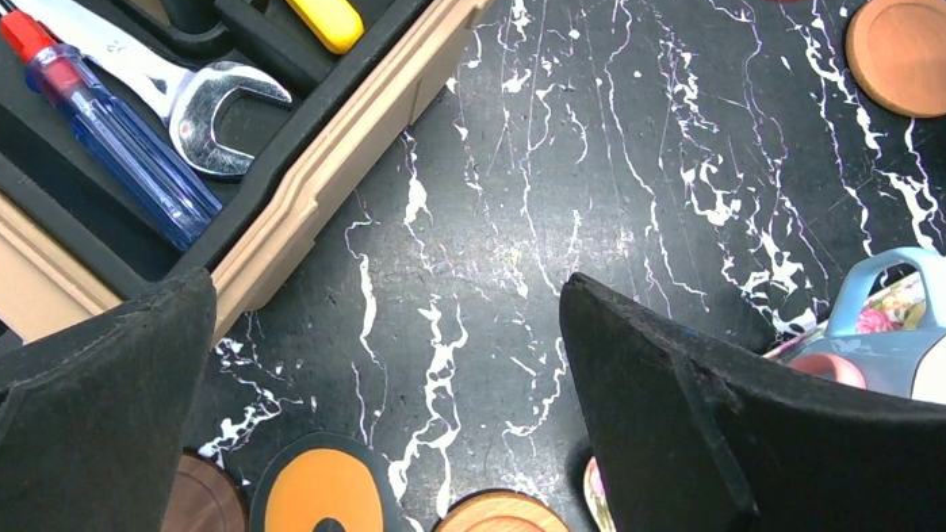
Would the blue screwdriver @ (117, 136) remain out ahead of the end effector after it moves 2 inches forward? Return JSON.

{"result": true}

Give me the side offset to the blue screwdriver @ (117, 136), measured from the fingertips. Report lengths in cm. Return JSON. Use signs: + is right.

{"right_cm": -10.1}

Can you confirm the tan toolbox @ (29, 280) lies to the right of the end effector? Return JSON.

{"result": false}

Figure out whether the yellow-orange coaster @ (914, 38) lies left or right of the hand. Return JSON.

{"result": "right"}

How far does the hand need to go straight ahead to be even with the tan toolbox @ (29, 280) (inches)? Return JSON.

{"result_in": 0.5}

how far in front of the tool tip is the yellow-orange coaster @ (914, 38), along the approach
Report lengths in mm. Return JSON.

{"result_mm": 256}

